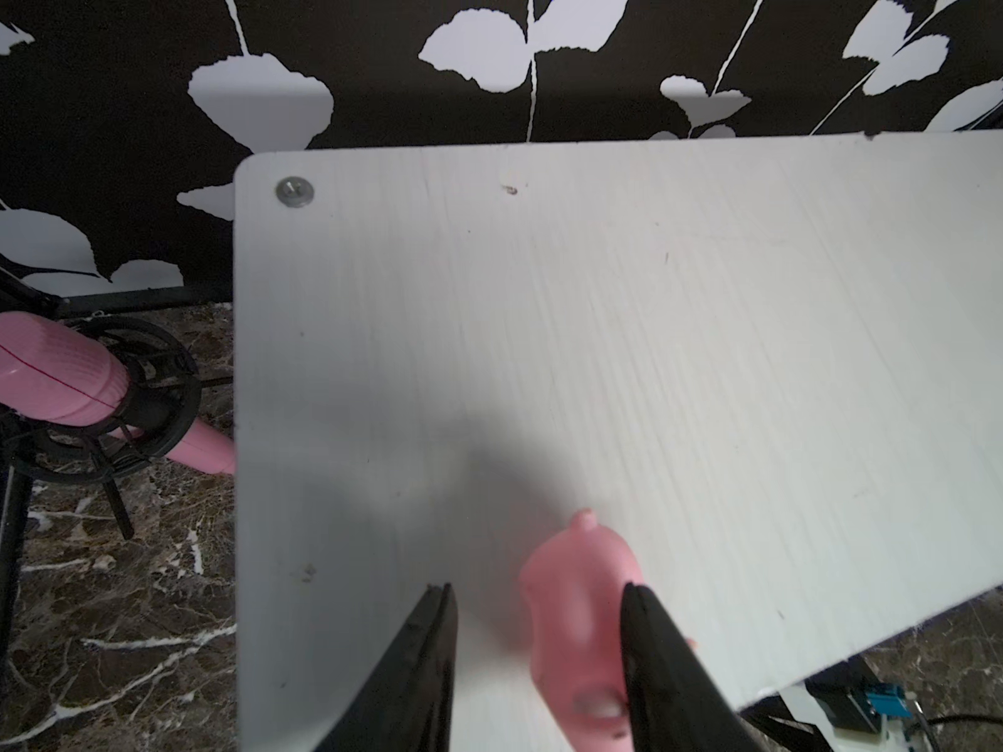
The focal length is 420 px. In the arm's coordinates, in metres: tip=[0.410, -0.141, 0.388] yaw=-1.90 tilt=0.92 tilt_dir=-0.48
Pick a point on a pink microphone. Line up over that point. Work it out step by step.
Pink microphone: pixel (37, 366)
Spot straight below the gripper: (539, 604)
Offset right in the picture ~ -0.233 m
Offset up in the picture ~ 0.096 m
Picture right, in the arm's axes = (cos(yaw), sin(yaw)) = (cos(-1.90), sin(-1.90)) = (-0.323, -0.946)
Picture up, in the arm's axes = (-sin(yaw), cos(yaw)) = (0.946, -0.323)
Move = offset right * picture right + offset up * picture up = -0.233 * (-0.323, -0.946) + 0.096 * (0.946, -0.323) = (0.166, 0.189) m
Goal = tip + move = (0.410, -0.141) + (0.166, 0.189) = (0.576, 0.048) m
Length of the move = sqrt(0.166**2 + 0.189**2) = 0.252 m
Lined up to begin with (within 0.02 m)? 0.252 >= 0.02, so no
